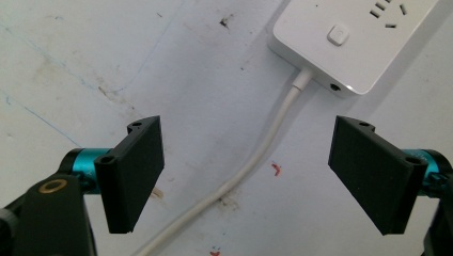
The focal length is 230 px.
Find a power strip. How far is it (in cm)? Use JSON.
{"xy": [345, 37], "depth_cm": 16.5}
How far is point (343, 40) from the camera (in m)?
0.17
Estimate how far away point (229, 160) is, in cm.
20.7
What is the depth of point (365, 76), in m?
0.17
